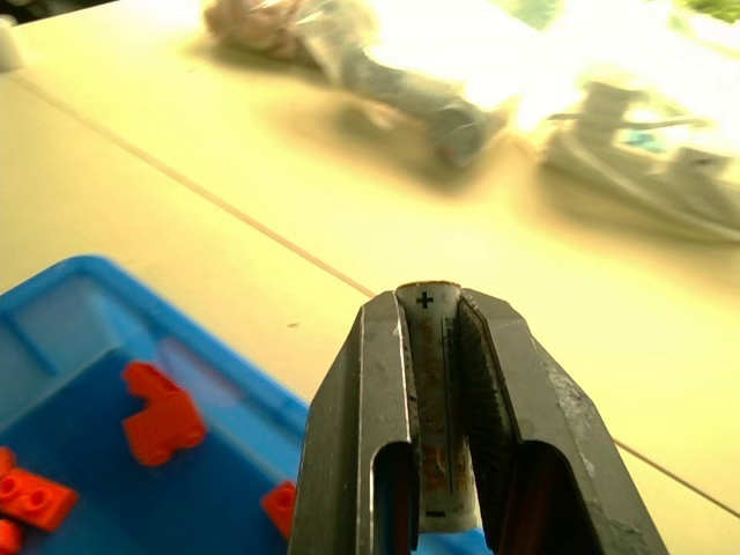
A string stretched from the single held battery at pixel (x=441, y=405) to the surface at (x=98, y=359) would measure 21 centimetres.
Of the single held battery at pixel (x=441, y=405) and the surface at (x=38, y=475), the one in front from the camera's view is the single held battery at pixel (x=441, y=405).
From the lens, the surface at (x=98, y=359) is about 23 centimetres away.
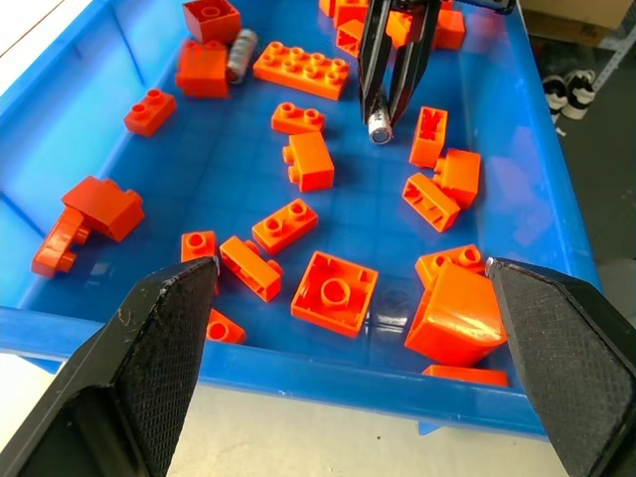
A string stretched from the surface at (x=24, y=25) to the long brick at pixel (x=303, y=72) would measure 22 centimetres.
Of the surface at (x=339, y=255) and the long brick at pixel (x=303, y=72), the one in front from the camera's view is the surface at (x=339, y=255).
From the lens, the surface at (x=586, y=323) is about 6 centimetres away.
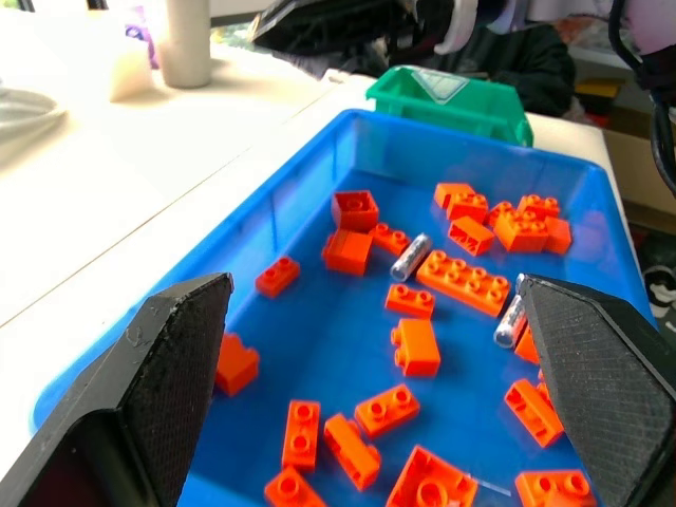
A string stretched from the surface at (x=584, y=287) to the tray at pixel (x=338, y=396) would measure 16 centimetres.
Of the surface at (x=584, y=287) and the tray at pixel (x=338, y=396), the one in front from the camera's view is the surface at (x=584, y=287).
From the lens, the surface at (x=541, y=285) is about 9 centimetres away.
